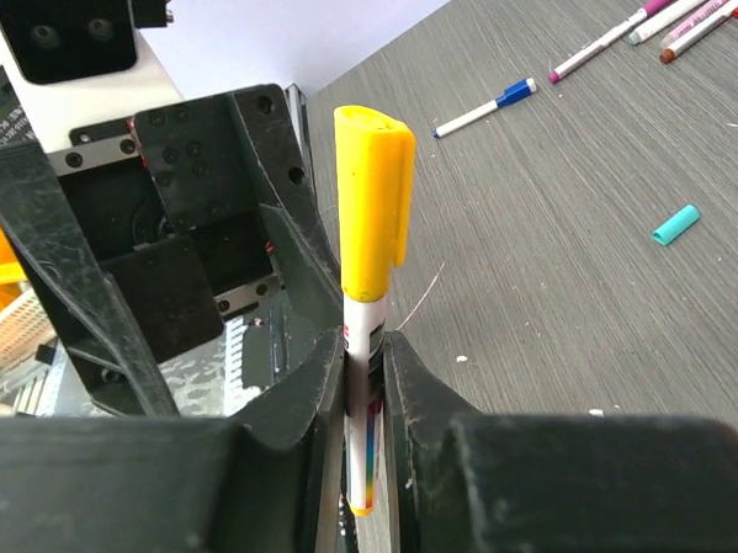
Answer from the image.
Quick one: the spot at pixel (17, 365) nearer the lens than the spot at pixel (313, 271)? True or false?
False.
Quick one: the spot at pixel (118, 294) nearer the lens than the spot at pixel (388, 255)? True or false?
False.
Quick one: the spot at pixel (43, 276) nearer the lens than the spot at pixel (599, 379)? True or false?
True.
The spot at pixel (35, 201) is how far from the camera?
6.3 in.
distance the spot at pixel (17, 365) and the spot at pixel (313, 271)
32.8 in.
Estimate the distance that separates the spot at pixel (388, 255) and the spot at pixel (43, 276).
4.8 in.
